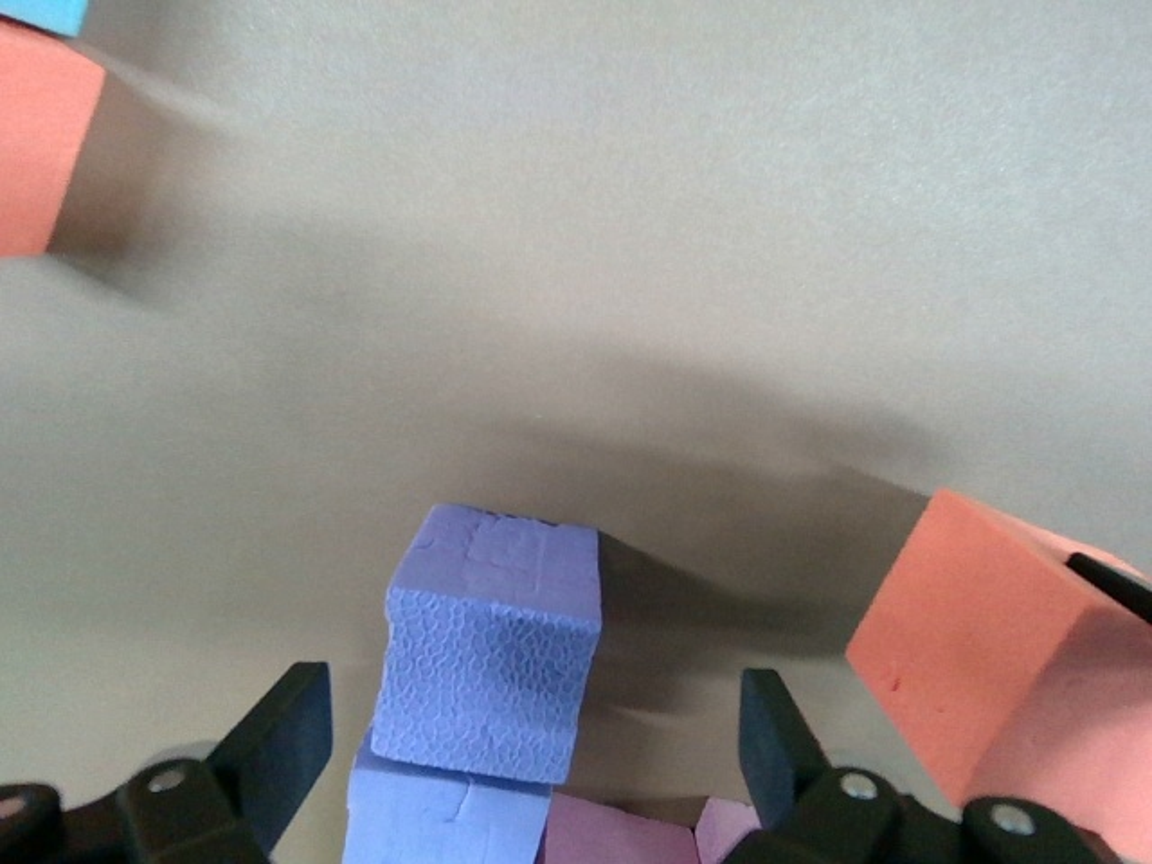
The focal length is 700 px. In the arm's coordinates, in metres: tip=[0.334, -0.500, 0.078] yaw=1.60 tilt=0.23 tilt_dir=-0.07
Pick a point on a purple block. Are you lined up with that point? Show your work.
Purple block: at (497, 639)
Going straight down, the gripper lands at: (545, 641)
Offset right in the picture ≈ -0.012 m
Offset up in the picture ≈ 0.000 m
Picture right, in the arm's axes = (cos(yaw), sin(yaw)) = (cos(1.60), sin(1.60)) = (-0.029, 1.000)
Picture up, in the arm's axes = (-sin(yaw), cos(yaw)) = (-1.000, -0.029)
Move = offset right * picture right + offset up * picture up = -0.012 * (-0.029, 1.000) + 0.000 * (-1.000, -0.029) = (0.000, -0.012) m
Target = tip + move = (0.334, -0.500) + (0.000, -0.012) = (0.334, -0.512) m
Distance to move = sqrt(0.000^2 + (-0.012)^2) = 0.012 m
Lined up (within 0.02 m)? 0.012 < 0.02, so yes
